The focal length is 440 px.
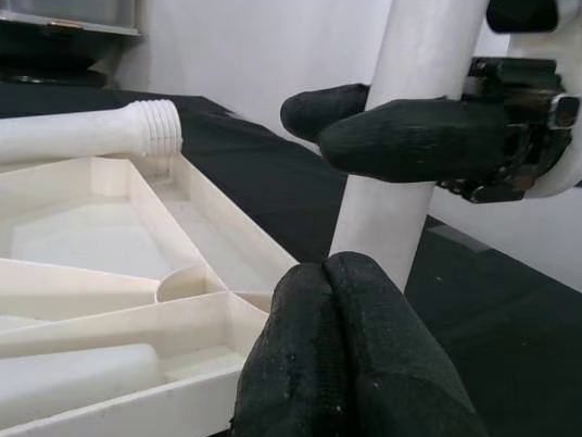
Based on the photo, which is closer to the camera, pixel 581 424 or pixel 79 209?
pixel 581 424

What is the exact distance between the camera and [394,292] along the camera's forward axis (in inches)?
3.00

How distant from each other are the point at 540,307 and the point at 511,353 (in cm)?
9.5

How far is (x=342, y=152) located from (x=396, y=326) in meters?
0.09

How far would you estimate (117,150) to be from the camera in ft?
1.19

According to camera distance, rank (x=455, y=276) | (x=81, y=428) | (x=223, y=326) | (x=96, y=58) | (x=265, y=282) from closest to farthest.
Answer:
(x=81, y=428) < (x=223, y=326) < (x=265, y=282) < (x=455, y=276) < (x=96, y=58)

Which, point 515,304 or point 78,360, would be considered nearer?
point 78,360

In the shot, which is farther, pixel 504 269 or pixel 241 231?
pixel 504 269

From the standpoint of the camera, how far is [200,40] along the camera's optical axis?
86.3 cm

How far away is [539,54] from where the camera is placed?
6.74 inches

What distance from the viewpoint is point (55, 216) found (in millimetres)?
323

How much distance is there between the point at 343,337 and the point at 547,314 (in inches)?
14.50

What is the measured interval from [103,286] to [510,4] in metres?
0.23

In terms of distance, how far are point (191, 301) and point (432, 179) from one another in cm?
12.4

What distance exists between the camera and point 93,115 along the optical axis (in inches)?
14.18

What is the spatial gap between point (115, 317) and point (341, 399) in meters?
0.16

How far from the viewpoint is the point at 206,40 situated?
85.0cm

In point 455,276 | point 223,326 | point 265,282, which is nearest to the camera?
point 223,326

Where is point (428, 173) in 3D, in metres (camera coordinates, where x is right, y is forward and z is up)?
(0.046, 0.147, 0.015)

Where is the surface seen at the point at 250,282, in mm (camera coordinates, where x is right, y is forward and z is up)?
(-27, 290, -42)

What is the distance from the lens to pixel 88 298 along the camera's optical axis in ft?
0.73

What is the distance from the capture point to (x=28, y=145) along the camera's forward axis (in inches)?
12.95

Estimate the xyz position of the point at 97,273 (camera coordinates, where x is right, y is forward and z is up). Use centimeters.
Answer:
(-10.3, 23.2, -2.9)
